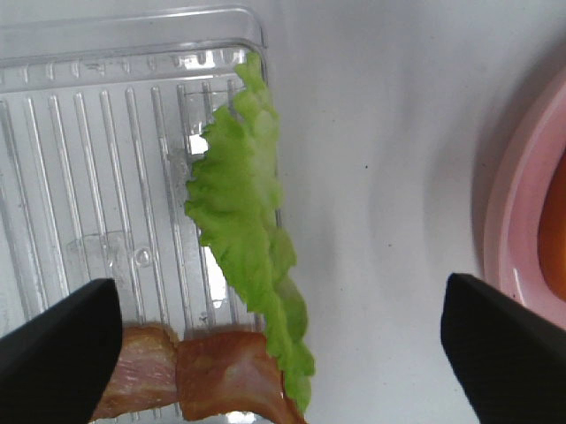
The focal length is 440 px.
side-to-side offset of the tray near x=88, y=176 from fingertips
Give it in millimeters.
86 mm to the left
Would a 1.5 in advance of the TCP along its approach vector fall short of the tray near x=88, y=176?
Yes
